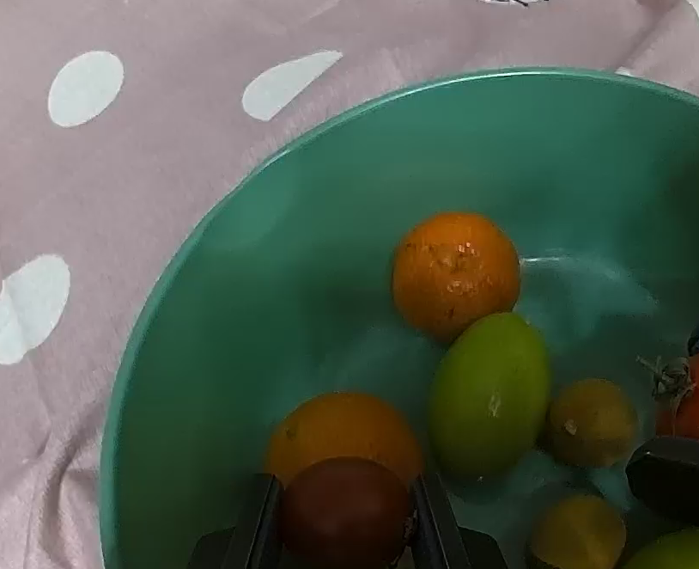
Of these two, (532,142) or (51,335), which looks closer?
(532,142)

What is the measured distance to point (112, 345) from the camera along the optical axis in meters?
0.22

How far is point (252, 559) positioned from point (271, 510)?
17 millimetres

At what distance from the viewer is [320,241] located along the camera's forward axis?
0.547 feet

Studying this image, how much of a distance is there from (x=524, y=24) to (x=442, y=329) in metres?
0.25

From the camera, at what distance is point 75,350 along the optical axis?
0.753ft

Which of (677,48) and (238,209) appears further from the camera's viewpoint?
(677,48)

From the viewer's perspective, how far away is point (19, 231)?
297mm

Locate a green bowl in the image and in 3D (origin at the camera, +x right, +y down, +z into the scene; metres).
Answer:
[199,366], at (-0.041, 0.022, 0.138)

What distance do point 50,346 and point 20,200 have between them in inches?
5.68

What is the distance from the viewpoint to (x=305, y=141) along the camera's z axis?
6.01 inches

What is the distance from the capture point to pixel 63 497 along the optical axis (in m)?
0.15

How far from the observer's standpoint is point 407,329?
184 millimetres

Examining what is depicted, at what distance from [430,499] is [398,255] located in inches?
3.66

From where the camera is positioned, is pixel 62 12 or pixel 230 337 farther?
pixel 62 12

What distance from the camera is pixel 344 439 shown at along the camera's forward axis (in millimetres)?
135

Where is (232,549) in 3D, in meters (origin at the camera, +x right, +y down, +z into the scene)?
(-0.021, 0.046, 0.083)

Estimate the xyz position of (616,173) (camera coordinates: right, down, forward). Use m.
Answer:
(0.088, -0.039, 0.158)
